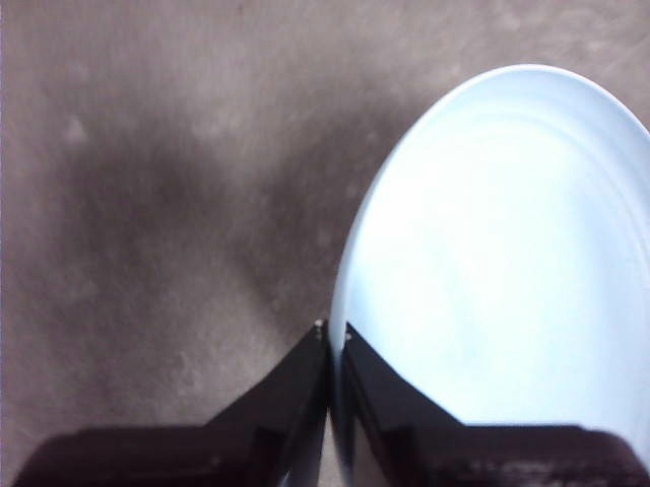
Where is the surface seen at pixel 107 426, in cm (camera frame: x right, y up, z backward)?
(-11.1, -9.0, -22.9)

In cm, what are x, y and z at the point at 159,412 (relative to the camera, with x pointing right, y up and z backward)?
(-8.8, -8.6, -23.6)

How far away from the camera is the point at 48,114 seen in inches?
10.37

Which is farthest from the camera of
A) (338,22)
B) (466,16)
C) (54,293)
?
(466,16)

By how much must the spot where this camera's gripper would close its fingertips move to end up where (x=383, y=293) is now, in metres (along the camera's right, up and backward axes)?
(0.017, 0.010, -0.020)

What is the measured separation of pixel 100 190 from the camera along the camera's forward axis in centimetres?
25.9

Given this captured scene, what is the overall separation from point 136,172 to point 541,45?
12.73 inches

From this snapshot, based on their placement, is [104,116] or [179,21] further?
[179,21]

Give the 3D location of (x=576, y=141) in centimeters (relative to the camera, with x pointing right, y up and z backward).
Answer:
(10.4, 4.4, -19.9)

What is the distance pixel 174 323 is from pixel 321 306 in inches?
3.22

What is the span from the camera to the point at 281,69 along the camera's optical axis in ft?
1.01

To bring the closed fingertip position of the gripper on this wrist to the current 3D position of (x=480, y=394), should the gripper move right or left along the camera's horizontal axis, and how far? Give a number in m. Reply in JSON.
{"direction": "right", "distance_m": 0.055}

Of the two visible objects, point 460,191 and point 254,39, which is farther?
point 254,39

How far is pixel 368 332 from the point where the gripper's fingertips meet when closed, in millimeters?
18

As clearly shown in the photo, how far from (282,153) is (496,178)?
5.83 inches

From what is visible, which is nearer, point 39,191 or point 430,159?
point 430,159

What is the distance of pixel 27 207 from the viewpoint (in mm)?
247

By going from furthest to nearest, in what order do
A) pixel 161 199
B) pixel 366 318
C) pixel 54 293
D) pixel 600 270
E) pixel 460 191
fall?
1. pixel 161 199
2. pixel 54 293
3. pixel 600 270
4. pixel 460 191
5. pixel 366 318

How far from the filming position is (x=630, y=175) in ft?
0.68

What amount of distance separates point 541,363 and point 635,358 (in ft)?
0.20

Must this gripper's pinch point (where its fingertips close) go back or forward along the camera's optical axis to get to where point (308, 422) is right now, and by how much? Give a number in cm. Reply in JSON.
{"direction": "back", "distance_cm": 4.0}

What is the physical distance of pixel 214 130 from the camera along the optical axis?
285 mm

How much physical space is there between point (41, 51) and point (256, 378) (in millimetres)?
229

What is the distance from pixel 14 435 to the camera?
0.718 feet

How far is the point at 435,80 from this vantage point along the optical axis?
0.34 metres

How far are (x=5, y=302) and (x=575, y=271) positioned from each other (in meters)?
0.27

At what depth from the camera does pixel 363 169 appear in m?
0.30
